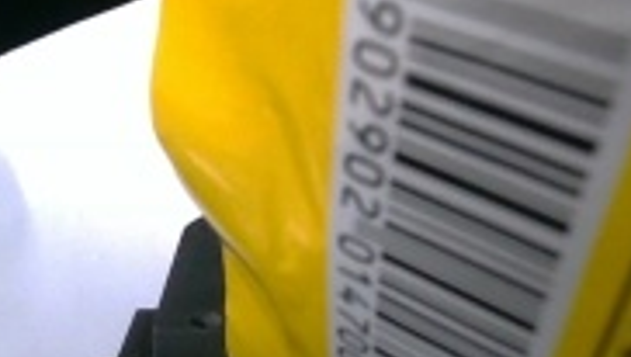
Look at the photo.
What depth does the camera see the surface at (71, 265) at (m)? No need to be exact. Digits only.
0.27
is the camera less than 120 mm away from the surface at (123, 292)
no
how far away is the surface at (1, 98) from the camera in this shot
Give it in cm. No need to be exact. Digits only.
36
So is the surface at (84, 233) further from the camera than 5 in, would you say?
yes
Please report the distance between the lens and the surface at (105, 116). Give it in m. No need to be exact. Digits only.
0.33
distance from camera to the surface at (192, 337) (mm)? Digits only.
88
